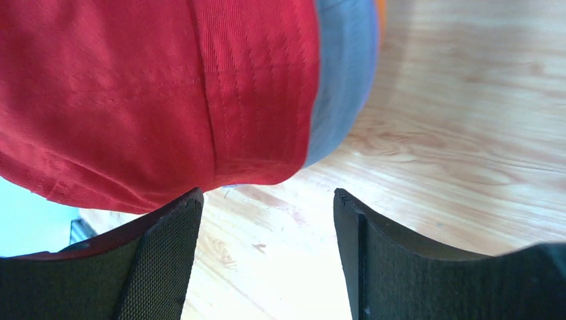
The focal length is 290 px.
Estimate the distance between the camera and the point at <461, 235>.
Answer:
Approximately 23.1 cm.
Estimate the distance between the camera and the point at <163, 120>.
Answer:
Approximately 12.9 cm.
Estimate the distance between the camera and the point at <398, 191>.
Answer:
Approximately 25.9 cm.
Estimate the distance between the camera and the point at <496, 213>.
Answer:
Approximately 21.7 cm.
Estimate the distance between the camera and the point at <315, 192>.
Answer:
Approximately 31.1 cm.
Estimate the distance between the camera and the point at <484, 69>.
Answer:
Approximately 21.8 cm.
